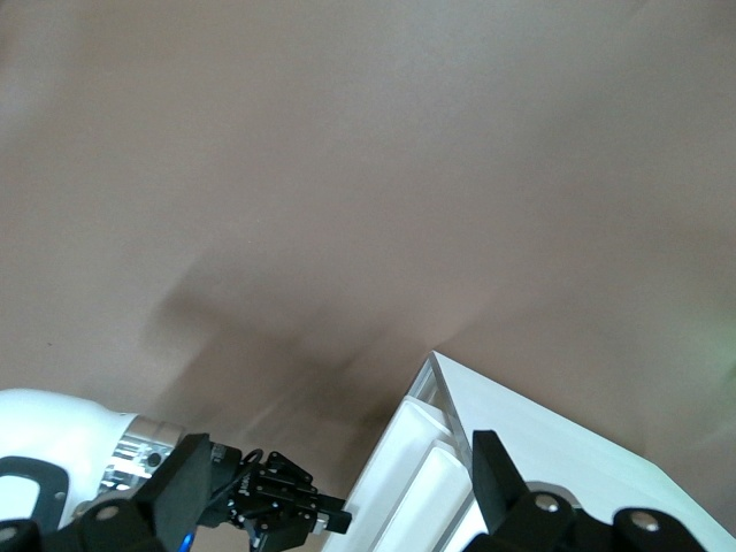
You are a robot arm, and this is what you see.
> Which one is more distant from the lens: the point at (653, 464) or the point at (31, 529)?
The point at (653, 464)
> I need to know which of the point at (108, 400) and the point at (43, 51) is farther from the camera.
The point at (108, 400)
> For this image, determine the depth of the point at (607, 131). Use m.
0.528 m
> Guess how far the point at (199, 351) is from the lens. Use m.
0.585 m
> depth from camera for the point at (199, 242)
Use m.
0.557 m
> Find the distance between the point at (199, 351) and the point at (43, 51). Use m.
0.400 m
